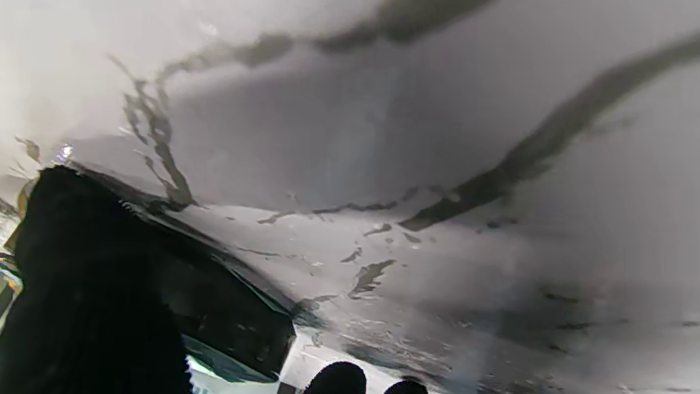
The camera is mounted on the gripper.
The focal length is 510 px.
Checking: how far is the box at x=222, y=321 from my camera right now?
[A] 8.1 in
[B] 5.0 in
B
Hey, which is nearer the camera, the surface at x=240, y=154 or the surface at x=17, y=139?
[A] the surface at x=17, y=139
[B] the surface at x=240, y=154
B
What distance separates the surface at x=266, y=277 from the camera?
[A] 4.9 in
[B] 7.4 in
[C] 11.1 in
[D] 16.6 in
A
